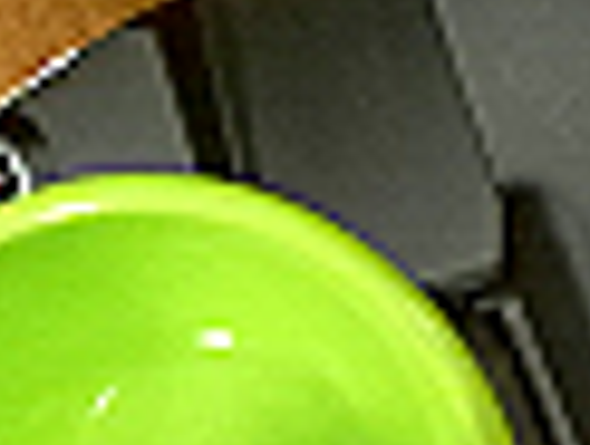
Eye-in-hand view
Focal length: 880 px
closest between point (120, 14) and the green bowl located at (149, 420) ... green bowl located at (149, 420)
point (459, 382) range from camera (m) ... 0.135
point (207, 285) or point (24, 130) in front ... point (207, 285)
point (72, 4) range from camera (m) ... 0.959
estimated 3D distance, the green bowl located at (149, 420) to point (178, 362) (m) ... 0.013
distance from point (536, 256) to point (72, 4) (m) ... 0.685
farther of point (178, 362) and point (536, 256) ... point (536, 256)
